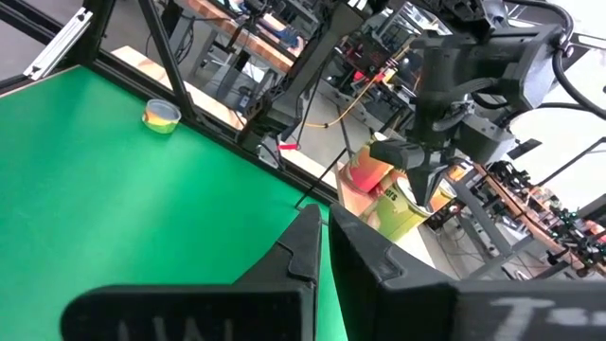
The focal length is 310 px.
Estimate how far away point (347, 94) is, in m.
4.45
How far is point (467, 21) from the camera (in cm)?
32.0
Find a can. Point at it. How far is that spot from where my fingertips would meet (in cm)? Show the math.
Where the fingertips would meet: at (331, 222), depth ≈ 10.9 cm
Can: at (365, 170), depth ≈ 53.5 cm
Forward = object depth − fingertip depth = 53.5 − 10.9 = 42.6 cm
Right of the fingertips ≈ 9.9 cm
Down from the fingertips ≈ -1.9 cm
Distance = √(forward² + right² + down²) = √(42.6² + 9.9² + (-1.9)²) = 43.8 cm
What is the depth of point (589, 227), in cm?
301.4
